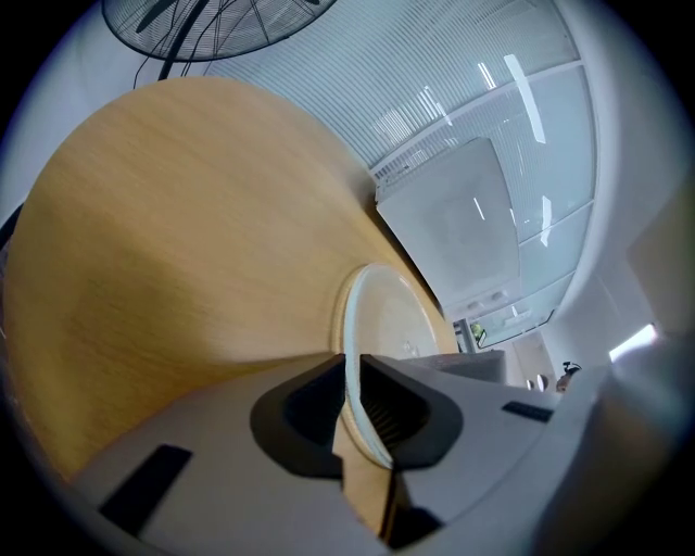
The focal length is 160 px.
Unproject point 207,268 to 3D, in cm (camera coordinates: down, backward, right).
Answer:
(-0.4, -7.1, -7.5)

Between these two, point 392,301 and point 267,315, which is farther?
point 392,301

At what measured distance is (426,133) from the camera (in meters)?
0.58

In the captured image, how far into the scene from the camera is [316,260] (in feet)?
0.47

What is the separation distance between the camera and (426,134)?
0.58 meters

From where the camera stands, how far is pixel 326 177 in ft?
0.79

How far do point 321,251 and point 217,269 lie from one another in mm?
94

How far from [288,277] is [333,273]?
0.05 m

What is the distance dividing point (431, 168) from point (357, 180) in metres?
0.20

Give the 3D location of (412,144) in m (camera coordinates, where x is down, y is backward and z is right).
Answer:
(-0.634, -0.632, 0.300)

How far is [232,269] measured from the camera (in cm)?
8.3

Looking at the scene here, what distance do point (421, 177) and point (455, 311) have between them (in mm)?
381

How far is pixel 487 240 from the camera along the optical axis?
28.3 centimetres

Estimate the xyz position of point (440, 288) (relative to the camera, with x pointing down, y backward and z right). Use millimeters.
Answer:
(29, -390, 234)

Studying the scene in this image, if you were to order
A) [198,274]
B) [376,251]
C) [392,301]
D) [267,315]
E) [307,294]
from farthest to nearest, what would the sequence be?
[376,251] → [392,301] → [307,294] → [267,315] → [198,274]

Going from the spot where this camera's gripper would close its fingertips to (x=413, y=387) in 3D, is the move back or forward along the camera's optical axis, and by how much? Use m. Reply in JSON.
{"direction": "back", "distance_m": 0.047}

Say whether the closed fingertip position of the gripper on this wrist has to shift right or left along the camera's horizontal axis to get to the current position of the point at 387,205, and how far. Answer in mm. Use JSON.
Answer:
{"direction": "right", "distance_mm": 61}

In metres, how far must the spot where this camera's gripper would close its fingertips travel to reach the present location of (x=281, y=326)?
0.06

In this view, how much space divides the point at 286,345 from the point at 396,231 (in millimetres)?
292

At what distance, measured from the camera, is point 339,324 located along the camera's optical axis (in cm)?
13.6

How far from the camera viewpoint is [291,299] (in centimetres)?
10.8

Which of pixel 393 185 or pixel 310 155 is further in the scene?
pixel 393 185

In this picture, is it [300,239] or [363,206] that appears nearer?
[300,239]

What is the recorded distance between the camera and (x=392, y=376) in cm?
7.5

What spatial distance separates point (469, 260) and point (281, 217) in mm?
380

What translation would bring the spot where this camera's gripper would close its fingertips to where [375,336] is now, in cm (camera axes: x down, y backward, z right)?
(0.3, -3.9, 1.6)

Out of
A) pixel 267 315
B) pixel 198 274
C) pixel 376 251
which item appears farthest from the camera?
pixel 376 251
